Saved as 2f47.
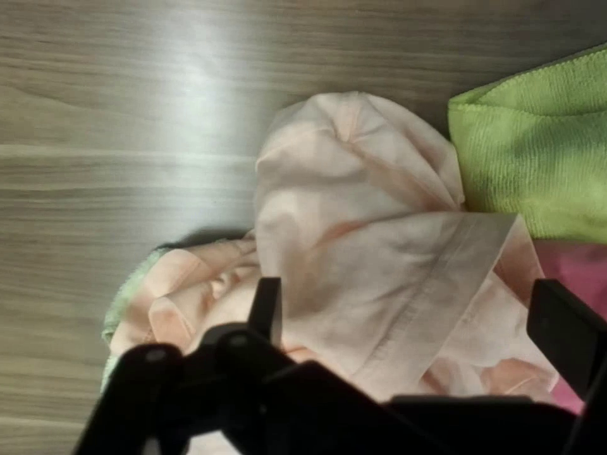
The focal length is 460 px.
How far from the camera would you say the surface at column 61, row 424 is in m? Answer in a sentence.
As far as I can tell, the surface at column 61, row 424 is 0.305 metres from the camera.

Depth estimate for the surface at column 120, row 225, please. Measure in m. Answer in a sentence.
The range from the camera to the surface at column 120, row 225 is 0.273 metres.

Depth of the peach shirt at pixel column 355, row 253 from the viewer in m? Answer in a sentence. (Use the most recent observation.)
As far as I can tell, the peach shirt at pixel column 355, row 253 is 0.198 metres from the camera.

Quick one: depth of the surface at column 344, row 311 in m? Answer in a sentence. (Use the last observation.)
From the lens, the surface at column 344, row 311 is about 0.193 metres away.

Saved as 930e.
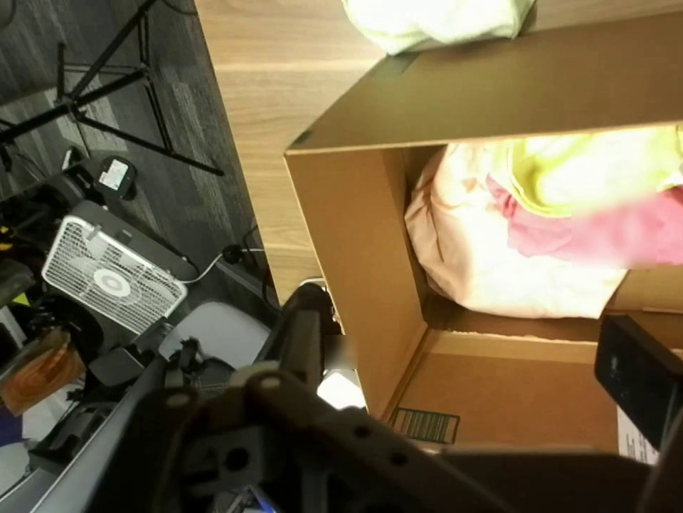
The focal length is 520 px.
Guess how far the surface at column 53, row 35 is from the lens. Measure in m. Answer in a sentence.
As far as I can tell, the surface at column 53, row 35 is 1.729 metres from the camera.

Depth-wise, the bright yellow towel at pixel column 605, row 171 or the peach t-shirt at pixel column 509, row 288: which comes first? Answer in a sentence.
From the camera's viewpoint, the closer of the bright yellow towel at pixel column 605, row 171 and the peach t-shirt at pixel column 509, row 288 is the bright yellow towel.

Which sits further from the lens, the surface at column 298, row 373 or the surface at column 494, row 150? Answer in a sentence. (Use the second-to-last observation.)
Measured from the camera, the farther of the surface at column 494, row 150 and the surface at column 298, row 373 is the surface at column 494, row 150.

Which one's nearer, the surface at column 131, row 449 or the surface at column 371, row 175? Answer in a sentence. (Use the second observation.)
Out of the surface at column 131, row 449 and the surface at column 371, row 175, closest to the camera is the surface at column 131, row 449.

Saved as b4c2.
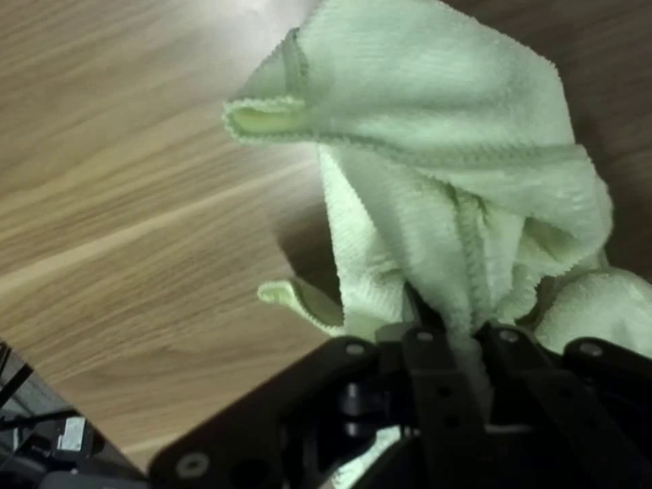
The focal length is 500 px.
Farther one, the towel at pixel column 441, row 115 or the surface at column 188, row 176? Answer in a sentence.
In terms of distance to the camera, between the towel at pixel column 441, row 115 and the surface at column 188, row 176 the larger belongs to the surface at column 188, row 176.

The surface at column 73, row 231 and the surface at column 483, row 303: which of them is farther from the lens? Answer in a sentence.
Of the surface at column 73, row 231 and the surface at column 483, row 303, the more remote from the camera is the surface at column 73, row 231.

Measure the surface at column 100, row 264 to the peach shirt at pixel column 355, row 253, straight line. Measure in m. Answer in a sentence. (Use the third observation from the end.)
The direct distance between the surface at column 100, row 264 and the peach shirt at pixel column 355, row 253 works out to 0.164 metres.

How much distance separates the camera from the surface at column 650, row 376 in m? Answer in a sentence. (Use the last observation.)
As far as I can tell, the surface at column 650, row 376 is 0.106 metres from the camera.

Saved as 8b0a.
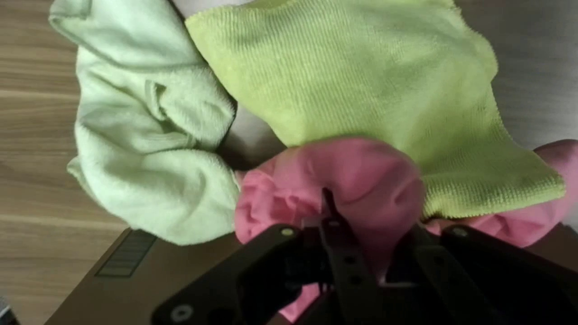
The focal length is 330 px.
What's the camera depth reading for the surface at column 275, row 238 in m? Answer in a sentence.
Along the camera's viewing axis, the surface at column 275, row 238 is 0.115 metres out.

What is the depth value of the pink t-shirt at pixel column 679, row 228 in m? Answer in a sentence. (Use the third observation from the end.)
The distance between the lens and the pink t-shirt at pixel column 679, row 228 is 0.515 metres.

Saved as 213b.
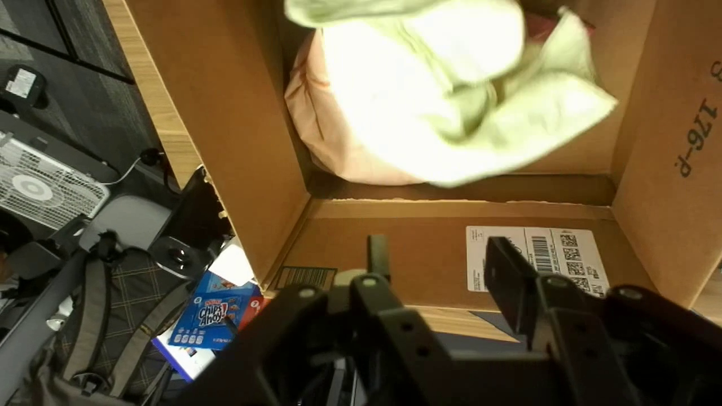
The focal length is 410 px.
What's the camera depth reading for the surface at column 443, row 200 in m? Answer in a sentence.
The distance from the camera to the surface at column 443, row 200 is 0.589 metres.

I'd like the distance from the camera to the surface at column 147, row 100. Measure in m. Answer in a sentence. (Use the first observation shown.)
The distance from the camera to the surface at column 147, row 100 is 0.257 metres.

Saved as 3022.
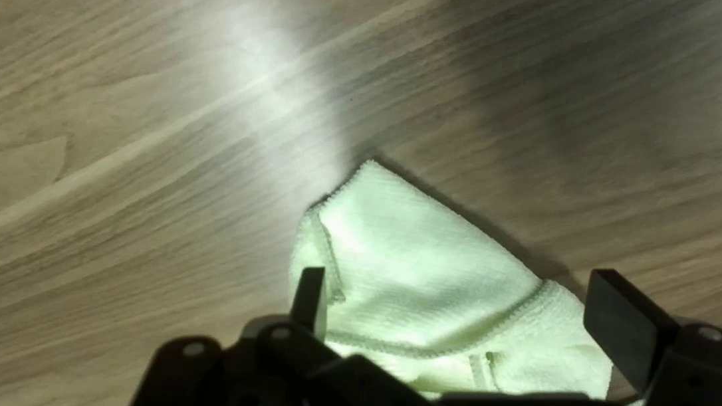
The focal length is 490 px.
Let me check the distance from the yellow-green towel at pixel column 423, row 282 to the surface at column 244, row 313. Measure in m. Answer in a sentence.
Taking depth into account, the yellow-green towel at pixel column 423, row 282 and the surface at column 244, row 313 are 0.100 metres apart.

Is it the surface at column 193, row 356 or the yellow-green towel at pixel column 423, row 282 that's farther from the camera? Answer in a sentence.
Of the surface at column 193, row 356 and the yellow-green towel at pixel column 423, row 282, the more remote from the camera is the yellow-green towel at pixel column 423, row 282.

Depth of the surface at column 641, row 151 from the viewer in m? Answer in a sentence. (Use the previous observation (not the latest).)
The camera is separated from the surface at column 641, row 151 by 0.477 metres.

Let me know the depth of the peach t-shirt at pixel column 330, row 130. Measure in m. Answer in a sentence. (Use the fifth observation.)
The distance between the lens and the peach t-shirt at pixel column 330, row 130 is 0.614 metres.

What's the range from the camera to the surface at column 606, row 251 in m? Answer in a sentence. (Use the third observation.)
The surface at column 606, row 251 appears at a camera distance of 0.256 metres.

